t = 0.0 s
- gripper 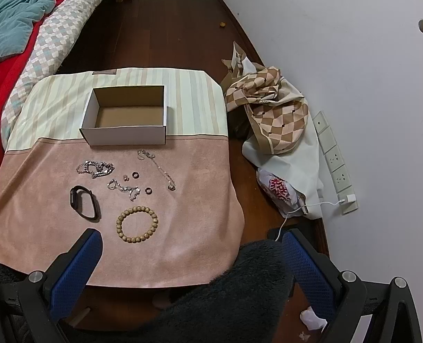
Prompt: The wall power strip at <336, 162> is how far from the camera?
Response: 0.783 meters

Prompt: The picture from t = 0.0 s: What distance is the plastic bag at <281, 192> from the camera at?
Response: 0.793 meters

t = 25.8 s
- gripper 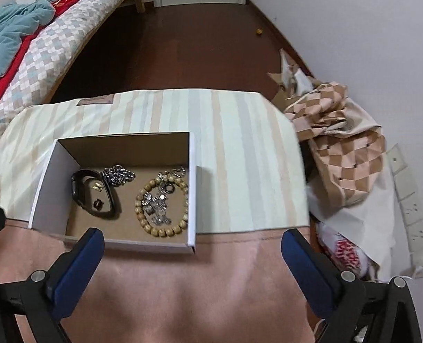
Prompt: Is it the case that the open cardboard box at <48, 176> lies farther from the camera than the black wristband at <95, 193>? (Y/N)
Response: N

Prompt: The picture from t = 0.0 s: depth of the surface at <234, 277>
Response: 0.356 meters

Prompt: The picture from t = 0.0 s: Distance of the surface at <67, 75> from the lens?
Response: 0.511 meters

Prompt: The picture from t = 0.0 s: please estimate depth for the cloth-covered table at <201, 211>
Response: 0.427 meters

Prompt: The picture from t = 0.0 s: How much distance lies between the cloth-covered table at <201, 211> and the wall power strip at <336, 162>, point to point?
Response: 0.660 meters

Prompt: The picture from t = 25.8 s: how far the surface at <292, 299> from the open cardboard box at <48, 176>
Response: 0.327 meters

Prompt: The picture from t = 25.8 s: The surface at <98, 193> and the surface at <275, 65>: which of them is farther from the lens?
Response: the surface at <275, 65>

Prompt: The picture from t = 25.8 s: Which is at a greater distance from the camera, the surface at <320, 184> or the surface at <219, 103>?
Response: the surface at <320, 184>

